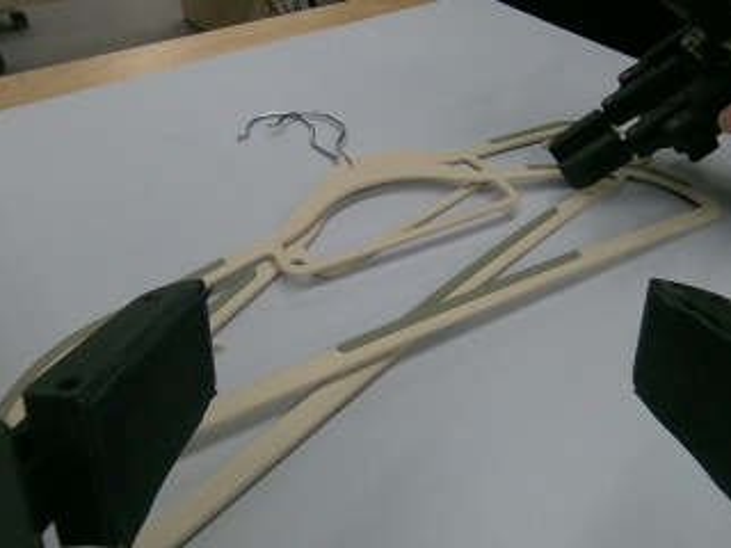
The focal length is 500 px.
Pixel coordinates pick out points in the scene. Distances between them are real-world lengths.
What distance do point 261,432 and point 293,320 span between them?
5.8 cm

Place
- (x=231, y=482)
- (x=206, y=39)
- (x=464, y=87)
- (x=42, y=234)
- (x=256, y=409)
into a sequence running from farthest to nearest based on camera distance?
(x=206, y=39), (x=464, y=87), (x=42, y=234), (x=256, y=409), (x=231, y=482)

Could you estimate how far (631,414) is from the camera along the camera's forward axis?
0.216m

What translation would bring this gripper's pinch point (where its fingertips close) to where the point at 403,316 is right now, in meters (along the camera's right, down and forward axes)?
(0.007, 0.013, 0.128)

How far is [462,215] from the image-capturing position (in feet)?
0.962

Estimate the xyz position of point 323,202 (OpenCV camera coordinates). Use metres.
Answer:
(-0.025, -0.043, 0.296)

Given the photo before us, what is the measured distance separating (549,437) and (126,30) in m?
2.073

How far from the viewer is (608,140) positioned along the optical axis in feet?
1.000

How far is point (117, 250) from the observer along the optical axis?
0.843 ft

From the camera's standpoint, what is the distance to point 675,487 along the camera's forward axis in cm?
19.5

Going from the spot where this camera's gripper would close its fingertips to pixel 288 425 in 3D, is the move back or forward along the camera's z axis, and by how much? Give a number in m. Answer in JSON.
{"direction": "forward", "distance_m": 0.085}

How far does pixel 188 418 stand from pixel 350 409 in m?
0.128

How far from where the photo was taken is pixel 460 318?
245 mm

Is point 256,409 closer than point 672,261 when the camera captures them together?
Yes

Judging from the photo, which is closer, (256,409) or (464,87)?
(256,409)

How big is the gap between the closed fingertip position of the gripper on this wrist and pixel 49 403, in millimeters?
73

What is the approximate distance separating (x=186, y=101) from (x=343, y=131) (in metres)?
0.118

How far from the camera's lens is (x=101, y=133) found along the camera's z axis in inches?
12.88

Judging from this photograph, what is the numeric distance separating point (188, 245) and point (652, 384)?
0.231m

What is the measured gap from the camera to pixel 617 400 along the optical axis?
22.0 centimetres

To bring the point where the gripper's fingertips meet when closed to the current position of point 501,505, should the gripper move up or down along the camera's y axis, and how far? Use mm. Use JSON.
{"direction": "down", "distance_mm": 80}

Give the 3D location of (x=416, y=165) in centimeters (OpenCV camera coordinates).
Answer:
(3.5, -7.2, 33.0)

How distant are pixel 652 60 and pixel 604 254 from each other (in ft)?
0.444

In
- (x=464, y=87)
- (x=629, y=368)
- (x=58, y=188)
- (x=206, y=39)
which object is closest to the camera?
(x=629, y=368)

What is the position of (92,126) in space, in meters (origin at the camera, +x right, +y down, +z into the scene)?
(-0.182, -0.098, 0.332)

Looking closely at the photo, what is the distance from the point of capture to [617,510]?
0.613 ft

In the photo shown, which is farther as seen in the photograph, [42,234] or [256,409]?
[42,234]
